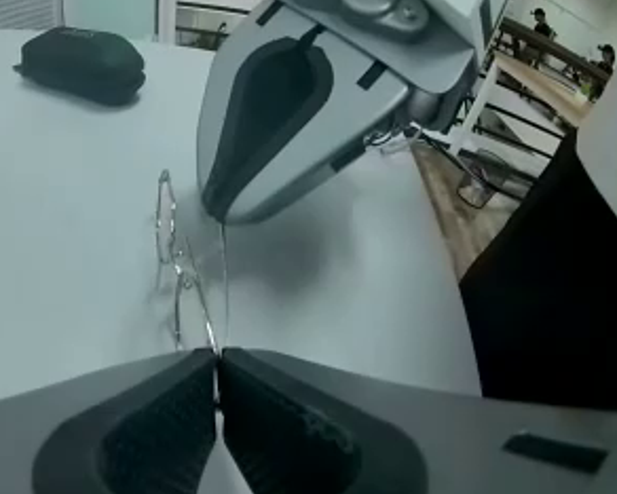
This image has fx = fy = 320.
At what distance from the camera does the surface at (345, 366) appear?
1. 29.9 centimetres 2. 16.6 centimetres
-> 2
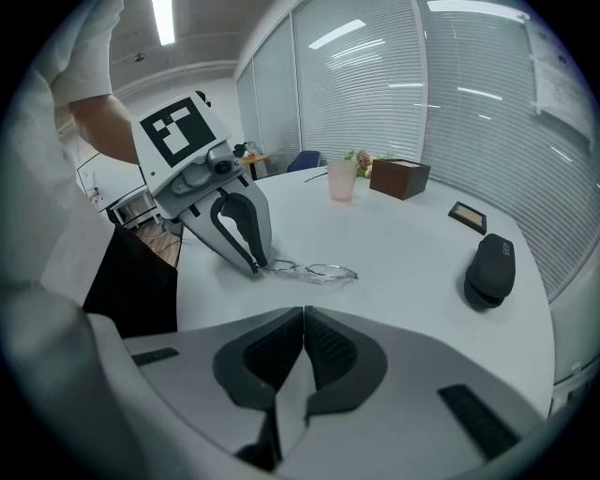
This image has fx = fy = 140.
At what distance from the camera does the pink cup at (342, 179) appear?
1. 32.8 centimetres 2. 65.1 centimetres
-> 1
